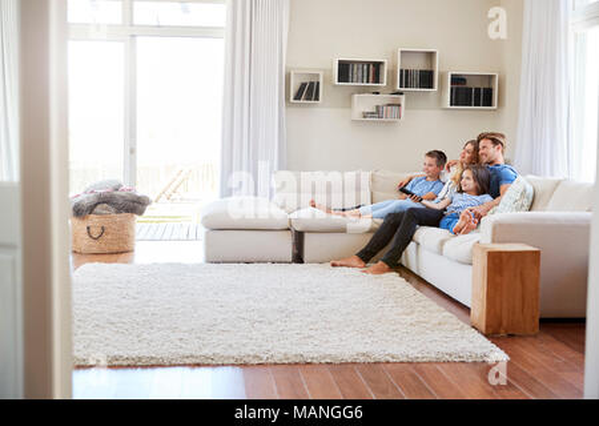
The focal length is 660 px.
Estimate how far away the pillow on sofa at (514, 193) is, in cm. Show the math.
Opposite edges: (520, 175), (488, 215)
True size ≈ 32.5 cm
Apparent size = sqrt((520 - 488)^2 + (215 - 175)^2) = 51 px
Distance = focal length * true size / apparent size = 660 * 32.5 / 51 = 420.6 cm
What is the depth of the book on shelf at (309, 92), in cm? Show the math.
Opposite edges: (313, 81), (306, 100)
True size ≈ 21.2 cm
Apparent size = sqrt((313 - 306)^2 + (100 - 81)^2) = 20 px
Distance = focal length * true size / apparent size = 660 * 21.2 / 20 = 699.6 cm
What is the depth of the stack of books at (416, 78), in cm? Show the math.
Opposite edges: (398, 78), (434, 78)
True size ≈ 37.5 cm
Apparent size = 434 - 398 = 36 px
Distance = focal length * true size / apparent size = 660 * 37.5 / 36 = 687.5 cm
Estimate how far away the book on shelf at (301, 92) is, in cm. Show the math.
Opposite edges: (305, 82), (296, 100)
True size ≈ 21.8 cm
Apparent size = sqrt((305 - 296)^2 + (100 - 82)^2) = 20 px
Distance = focal length * true size / apparent size = 660 * 21.8 / 20 = 719.4 cm
